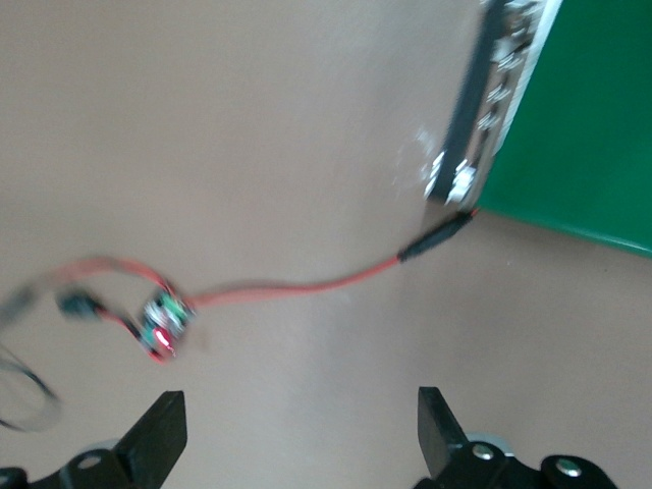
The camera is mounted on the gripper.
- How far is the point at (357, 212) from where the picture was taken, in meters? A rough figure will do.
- Roughly 0.29 meters from the viewpoint.
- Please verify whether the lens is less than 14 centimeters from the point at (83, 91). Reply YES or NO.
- NO
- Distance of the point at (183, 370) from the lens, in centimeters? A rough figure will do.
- Depth: 37 centimeters.
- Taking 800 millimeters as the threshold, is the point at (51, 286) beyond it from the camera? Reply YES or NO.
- NO
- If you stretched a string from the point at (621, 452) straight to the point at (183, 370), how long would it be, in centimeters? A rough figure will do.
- Approximately 37 centimeters.
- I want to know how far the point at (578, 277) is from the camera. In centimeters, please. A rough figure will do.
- About 28 centimeters.
